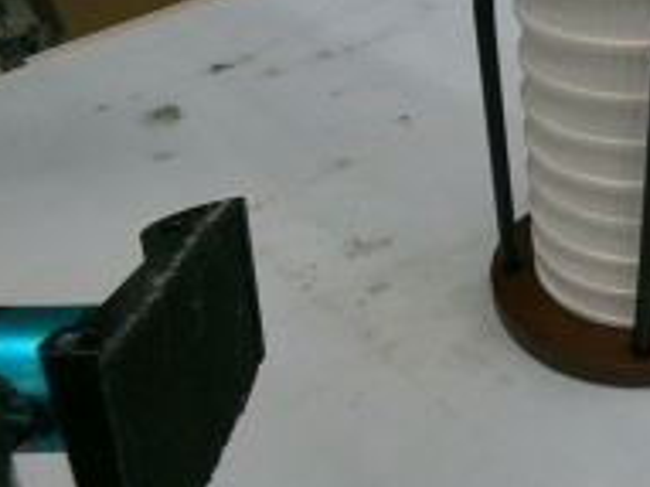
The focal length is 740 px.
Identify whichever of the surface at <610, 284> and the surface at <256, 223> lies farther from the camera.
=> the surface at <256, 223>
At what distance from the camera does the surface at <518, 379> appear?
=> ~248 millimeters
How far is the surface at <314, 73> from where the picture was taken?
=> ~495 millimeters
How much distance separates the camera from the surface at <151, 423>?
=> ~79 millimeters
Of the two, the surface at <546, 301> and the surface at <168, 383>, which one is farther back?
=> the surface at <546, 301>
